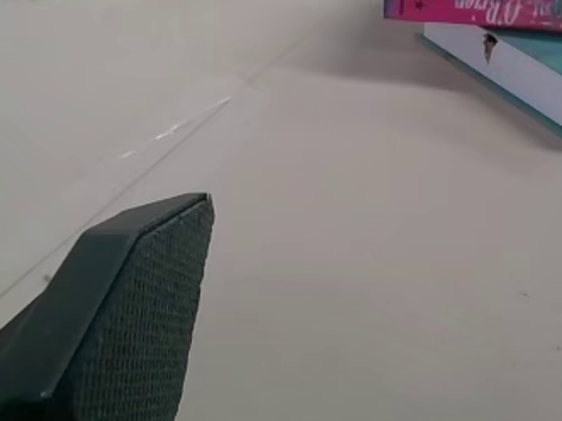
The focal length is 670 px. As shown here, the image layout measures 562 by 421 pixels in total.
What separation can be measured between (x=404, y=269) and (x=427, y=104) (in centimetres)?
12.9

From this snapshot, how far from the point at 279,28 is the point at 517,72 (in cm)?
16.5

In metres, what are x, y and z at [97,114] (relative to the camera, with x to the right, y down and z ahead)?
(-0.093, -0.050, 0.354)

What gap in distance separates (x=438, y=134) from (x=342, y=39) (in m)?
0.12

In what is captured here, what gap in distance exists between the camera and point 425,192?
11.04 inches

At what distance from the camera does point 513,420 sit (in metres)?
0.19

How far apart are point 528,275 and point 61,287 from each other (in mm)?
199

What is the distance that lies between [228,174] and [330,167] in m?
0.04

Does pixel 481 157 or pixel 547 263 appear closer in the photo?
pixel 547 263

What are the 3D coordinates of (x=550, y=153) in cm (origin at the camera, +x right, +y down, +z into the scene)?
(12.6, -2.6, 29.9)

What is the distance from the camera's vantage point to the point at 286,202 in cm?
28.2

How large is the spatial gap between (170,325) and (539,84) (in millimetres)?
285

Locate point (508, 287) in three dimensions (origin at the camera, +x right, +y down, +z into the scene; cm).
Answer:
(8.1, 2.8, 23.2)

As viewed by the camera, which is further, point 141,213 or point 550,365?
point 550,365

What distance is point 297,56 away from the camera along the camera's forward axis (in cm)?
39.8

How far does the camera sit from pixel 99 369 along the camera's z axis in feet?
0.22

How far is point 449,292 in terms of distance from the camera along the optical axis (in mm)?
232

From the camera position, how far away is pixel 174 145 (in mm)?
326

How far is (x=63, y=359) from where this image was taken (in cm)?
6.4

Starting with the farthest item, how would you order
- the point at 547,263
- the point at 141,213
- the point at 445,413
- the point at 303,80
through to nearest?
the point at 303,80 > the point at 547,263 > the point at 445,413 > the point at 141,213

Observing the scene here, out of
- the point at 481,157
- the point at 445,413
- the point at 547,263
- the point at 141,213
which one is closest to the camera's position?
the point at 141,213

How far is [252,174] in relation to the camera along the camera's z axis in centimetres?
30.2
